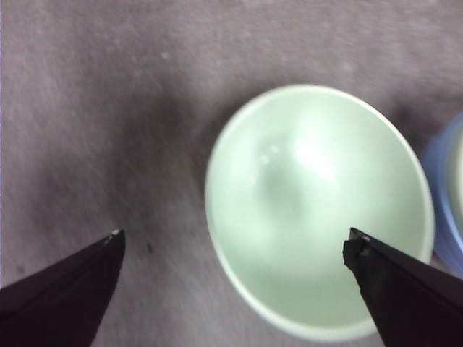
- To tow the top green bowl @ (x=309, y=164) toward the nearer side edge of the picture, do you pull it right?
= yes
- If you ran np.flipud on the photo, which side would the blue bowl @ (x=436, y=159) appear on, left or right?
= right
